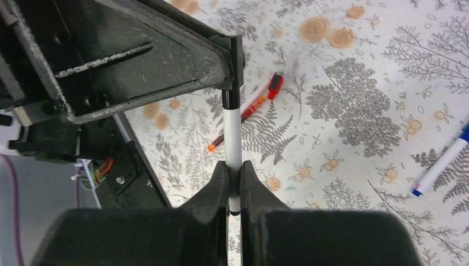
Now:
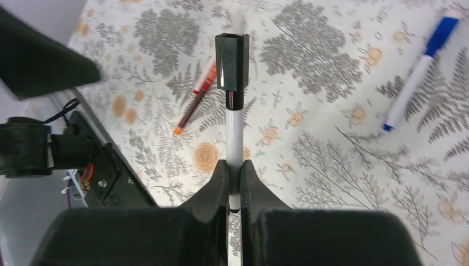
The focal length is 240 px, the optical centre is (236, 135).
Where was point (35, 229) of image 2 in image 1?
[31, 208]
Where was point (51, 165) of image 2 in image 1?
[77, 153]
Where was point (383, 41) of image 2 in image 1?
[424, 116]
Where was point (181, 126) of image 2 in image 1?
[215, 144]
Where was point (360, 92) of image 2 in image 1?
[396, 155]
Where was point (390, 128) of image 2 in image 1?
[419, 193]
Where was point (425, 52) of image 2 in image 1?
[460, 135]
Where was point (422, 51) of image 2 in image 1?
[458, 133]
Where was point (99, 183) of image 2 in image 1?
[117, 179]
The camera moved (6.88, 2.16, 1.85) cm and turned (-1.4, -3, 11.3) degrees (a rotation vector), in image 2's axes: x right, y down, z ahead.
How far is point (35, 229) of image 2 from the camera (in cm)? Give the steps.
In image 1: (31, 208)
Lens distortion: small
Without the rotation = (31, 208) rotated by (1.4, 3, -11.3) degrees = (70, 234)
Parallax in x = 70 - 35 = 35 px
Pixels from centre = 70 - 236 = -166 px
Depth = (focal length · move right - pixels from centre · move ahead) / parallax = (240 · 6.88 - (-166) · 1.85) / 35 = (1651.2 - (-307.1)) / 35 = 1958.3 / 35 = 56.0 cm
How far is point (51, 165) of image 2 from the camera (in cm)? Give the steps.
In image 1: (77, 153)
Lens distortion: small
Without the rotation = (77, 153) rotated by (1.4, 3, -11.3) degrees = (101, 175)
Parallax in x = 101 - 51 = 50 px
Pixels from centre = 101 - 236 = -135 px
Depth = (focal length · move right - pixels from centre · move ahead) / parallax = (240 · 6.88 - (-135) · 1.85) / 50 = (1651.2 - (-249.75)) / 50 = 1900.95 / 50 = 38.0 cm
